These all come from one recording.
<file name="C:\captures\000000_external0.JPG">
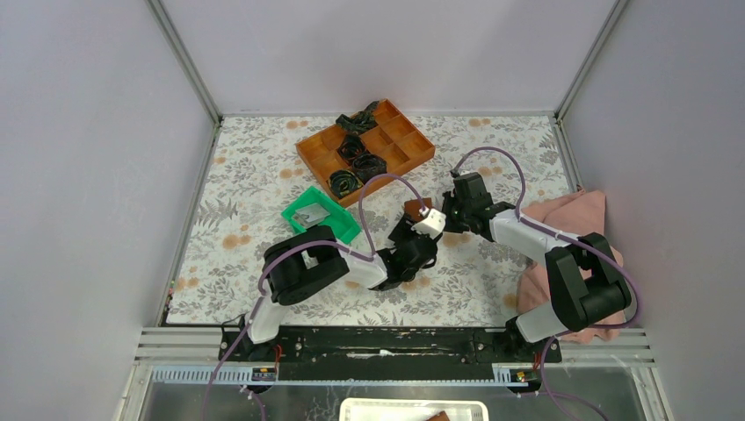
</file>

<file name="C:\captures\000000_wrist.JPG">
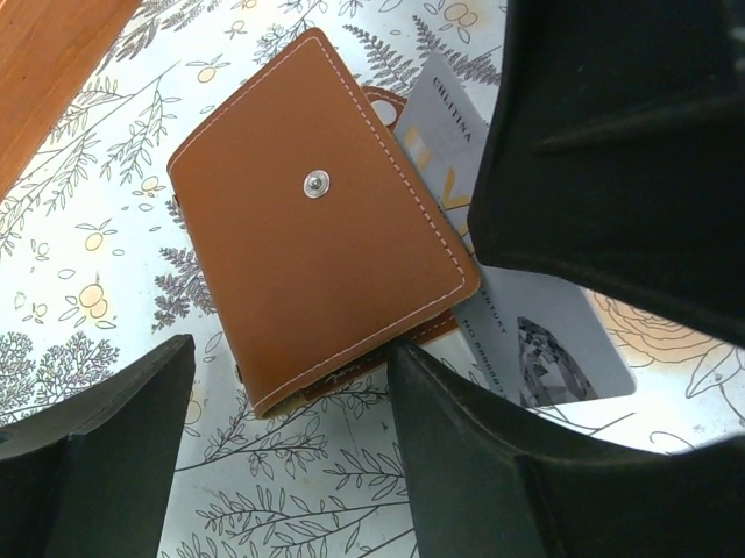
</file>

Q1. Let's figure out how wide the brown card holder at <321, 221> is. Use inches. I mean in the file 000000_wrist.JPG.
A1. around 3.0 in

